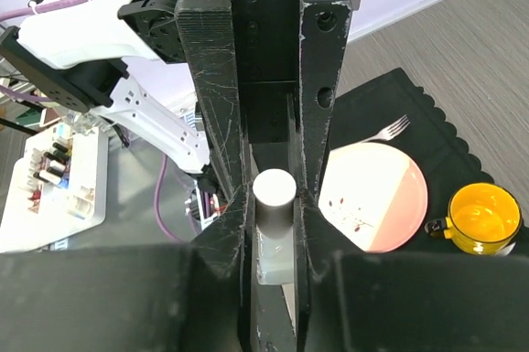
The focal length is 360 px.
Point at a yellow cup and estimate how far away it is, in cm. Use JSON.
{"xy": [480, 223], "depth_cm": 54.4}
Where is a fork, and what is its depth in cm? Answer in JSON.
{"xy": [397, 127], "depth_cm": 67.8}
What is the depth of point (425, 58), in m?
0.743
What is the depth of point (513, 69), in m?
0.666
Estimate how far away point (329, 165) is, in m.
0.682
